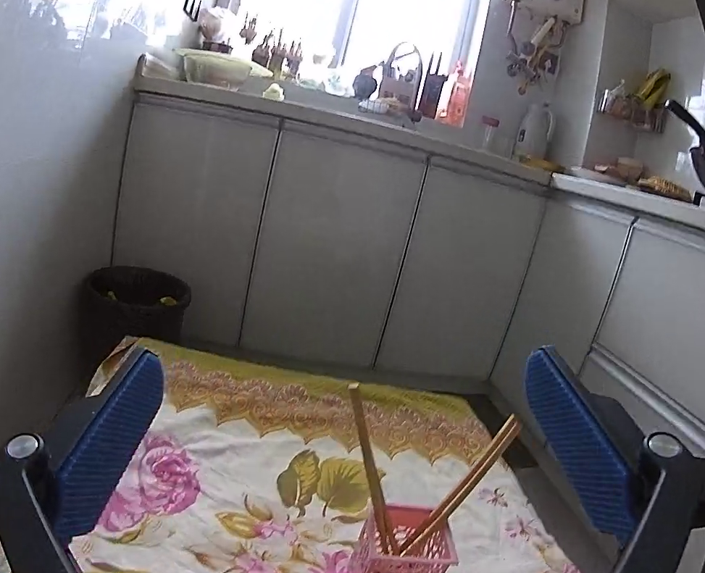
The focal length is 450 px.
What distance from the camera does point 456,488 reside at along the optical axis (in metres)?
0.39

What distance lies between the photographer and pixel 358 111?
1.55 meters

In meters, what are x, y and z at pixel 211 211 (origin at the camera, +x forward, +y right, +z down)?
(1.117, -0.369, -0.189)

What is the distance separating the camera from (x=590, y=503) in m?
0.08

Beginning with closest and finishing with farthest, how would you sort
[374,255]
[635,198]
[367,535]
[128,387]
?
[128,387]
[367,535]
[635,198]
[374,255]

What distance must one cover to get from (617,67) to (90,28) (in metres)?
1.75

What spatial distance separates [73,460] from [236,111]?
1.11 metres

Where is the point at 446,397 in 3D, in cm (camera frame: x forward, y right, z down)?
(79.8, 17.2, 20.7)

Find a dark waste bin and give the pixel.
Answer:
[136, 303]

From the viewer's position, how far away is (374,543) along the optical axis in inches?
13.27

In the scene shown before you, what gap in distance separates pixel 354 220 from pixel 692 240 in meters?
0.84

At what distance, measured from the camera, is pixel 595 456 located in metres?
0.08

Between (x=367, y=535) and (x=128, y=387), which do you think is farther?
(x=367, y=535)

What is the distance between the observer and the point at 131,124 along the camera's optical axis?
3.305 ft

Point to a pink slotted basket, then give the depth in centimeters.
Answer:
(403, 564), 32.7 centimeters

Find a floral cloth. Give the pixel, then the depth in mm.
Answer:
[217,521], 421 mm

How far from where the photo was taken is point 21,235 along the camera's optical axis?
60.1cm

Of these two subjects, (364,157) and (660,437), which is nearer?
(660,437)

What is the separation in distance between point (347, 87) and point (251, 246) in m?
0.86

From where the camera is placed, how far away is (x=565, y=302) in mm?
1112
